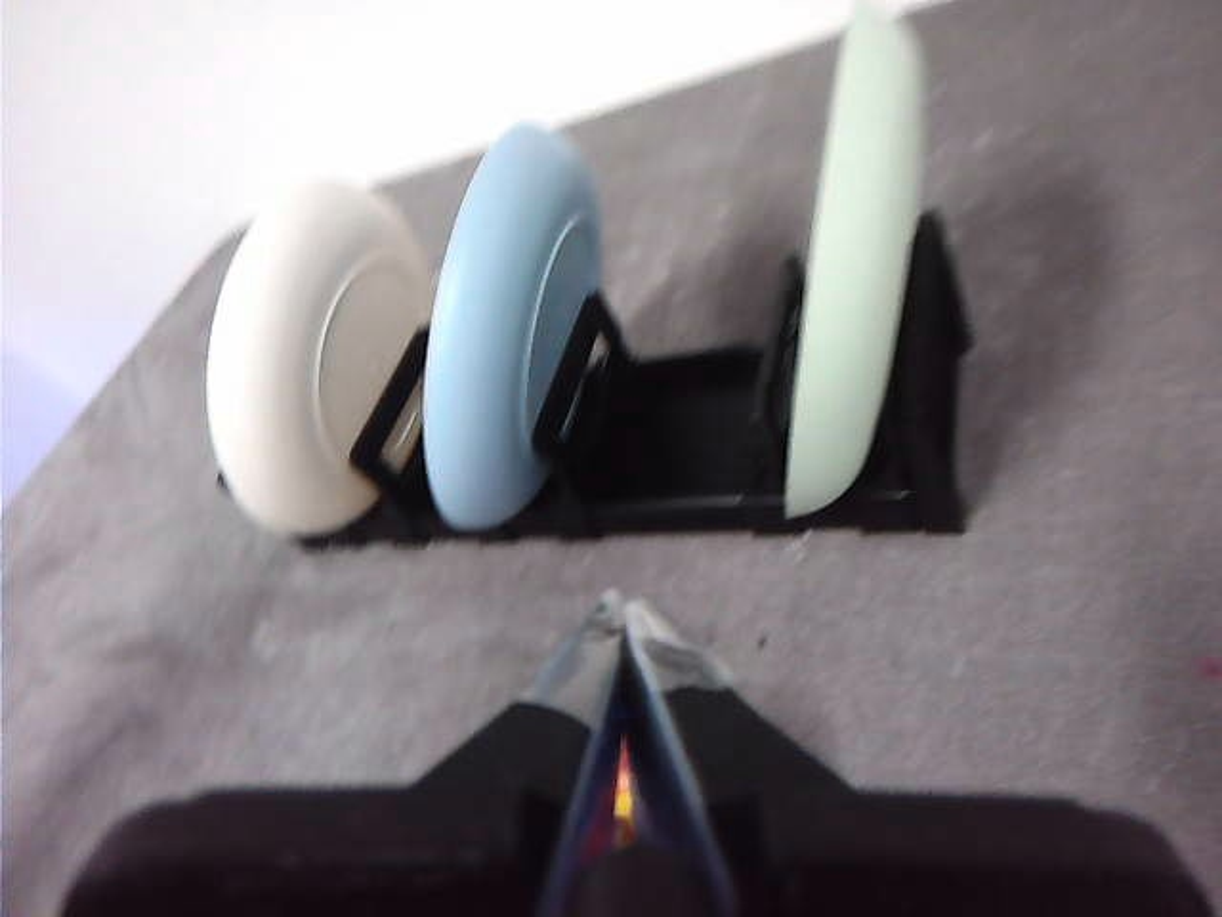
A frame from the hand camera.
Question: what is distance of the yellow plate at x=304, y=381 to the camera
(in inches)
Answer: approx. 17 inches

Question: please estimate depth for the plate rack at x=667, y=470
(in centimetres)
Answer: approx. 45 centimetres

